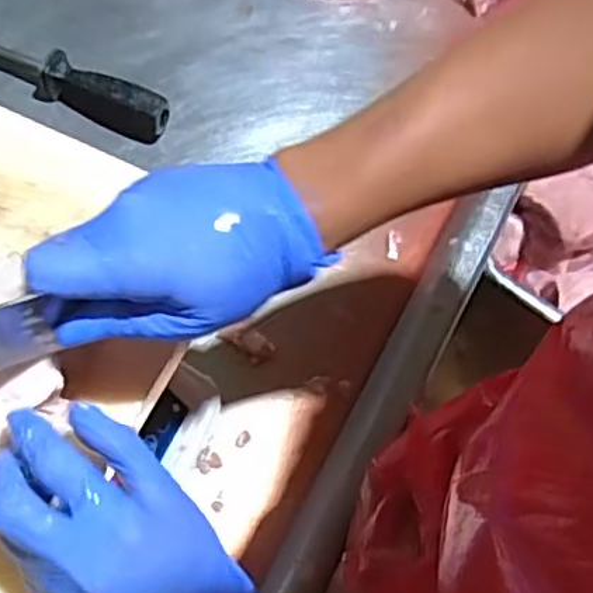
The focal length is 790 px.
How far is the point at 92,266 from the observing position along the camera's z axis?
0.342 meters

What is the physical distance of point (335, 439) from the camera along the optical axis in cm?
62.9

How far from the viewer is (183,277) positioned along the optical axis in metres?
0.357

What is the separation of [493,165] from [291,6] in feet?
1.681

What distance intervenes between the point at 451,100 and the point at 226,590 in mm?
254

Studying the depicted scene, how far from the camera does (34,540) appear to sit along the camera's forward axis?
1.055ft

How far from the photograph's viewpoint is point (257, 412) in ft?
2.092

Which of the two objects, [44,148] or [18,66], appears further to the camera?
[18,66]

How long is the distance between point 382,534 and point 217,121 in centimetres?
47.5

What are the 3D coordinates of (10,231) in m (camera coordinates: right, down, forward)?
(-0.179, -0.040, 0.493)

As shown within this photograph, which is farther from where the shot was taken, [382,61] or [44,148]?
[382,61]

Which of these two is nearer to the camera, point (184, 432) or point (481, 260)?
point (184, 432)

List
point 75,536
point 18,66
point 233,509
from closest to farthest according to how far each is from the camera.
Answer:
point 75,536, point 233,509, point 18,66

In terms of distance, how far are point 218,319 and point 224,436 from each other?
0.271 meters

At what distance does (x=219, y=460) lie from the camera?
617 millimetres

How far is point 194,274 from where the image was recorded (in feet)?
1.179

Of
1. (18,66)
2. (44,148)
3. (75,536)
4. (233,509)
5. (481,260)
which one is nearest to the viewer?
(75,536)

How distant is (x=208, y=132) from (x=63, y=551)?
0.516 meters

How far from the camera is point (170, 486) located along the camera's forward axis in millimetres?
381

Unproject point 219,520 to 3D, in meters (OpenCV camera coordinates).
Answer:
(-0.060, 0.174, 0.595)

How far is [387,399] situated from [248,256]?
11.93 inches

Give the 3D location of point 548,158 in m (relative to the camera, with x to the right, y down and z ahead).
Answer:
(0.118, -0.063, 0.396)

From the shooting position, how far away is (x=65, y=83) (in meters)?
0.751
